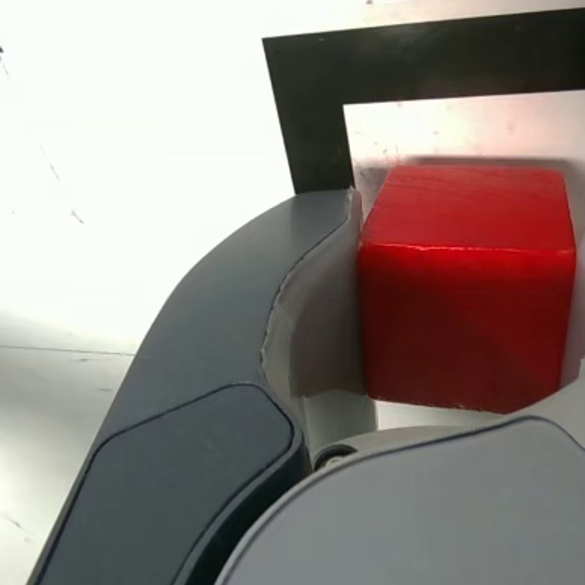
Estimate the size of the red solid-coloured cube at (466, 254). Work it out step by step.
Actual size: about 5.7 cm
Edge pixels: (457, 408), (472, 165)
Size in pixels = sqrt((472 - 457)^2 + (408 - 165)^2) = 243 px
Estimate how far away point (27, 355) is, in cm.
23.9
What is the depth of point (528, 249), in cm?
10.8
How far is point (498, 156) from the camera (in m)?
0.150
